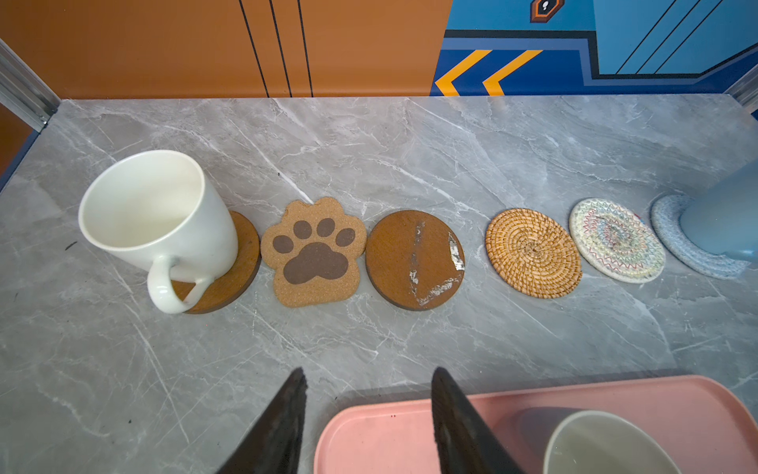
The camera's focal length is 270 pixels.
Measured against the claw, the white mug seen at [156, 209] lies left.
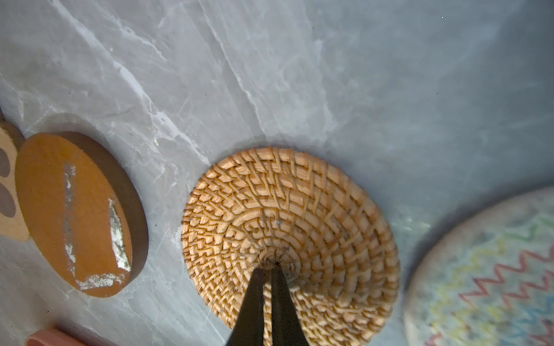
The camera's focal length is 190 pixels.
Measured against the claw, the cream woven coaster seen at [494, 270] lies right.
